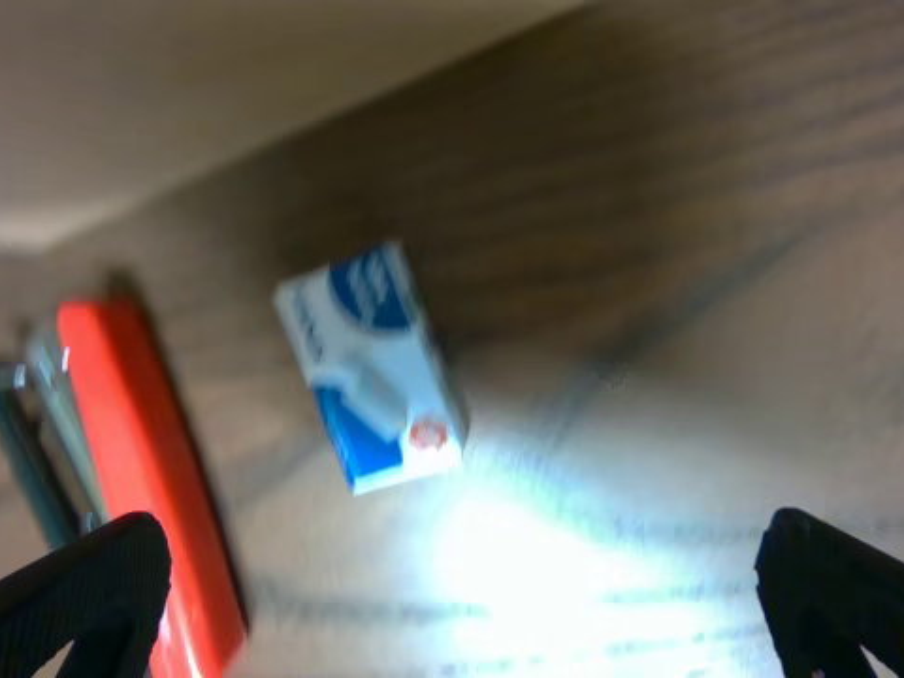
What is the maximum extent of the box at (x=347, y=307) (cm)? 5.3 centimetres
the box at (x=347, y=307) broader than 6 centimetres no
